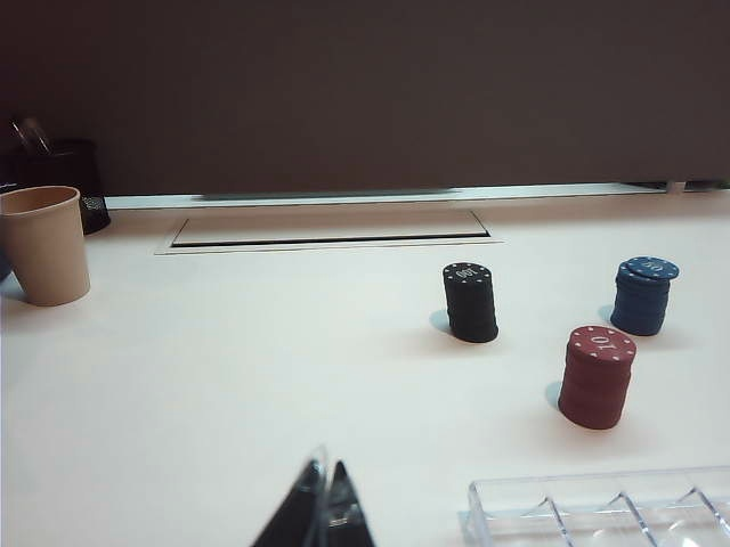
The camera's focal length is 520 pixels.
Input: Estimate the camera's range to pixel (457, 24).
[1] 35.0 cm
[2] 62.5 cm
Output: [2]
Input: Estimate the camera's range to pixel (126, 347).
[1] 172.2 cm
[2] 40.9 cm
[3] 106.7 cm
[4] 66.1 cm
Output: [2]
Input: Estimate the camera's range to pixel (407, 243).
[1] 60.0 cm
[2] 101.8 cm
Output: [1]
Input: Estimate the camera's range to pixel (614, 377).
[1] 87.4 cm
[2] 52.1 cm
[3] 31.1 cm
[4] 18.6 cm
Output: [3]
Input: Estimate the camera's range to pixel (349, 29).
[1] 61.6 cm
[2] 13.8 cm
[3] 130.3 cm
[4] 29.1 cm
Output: [1]
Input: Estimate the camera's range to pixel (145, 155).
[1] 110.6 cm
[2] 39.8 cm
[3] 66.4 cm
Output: [3]
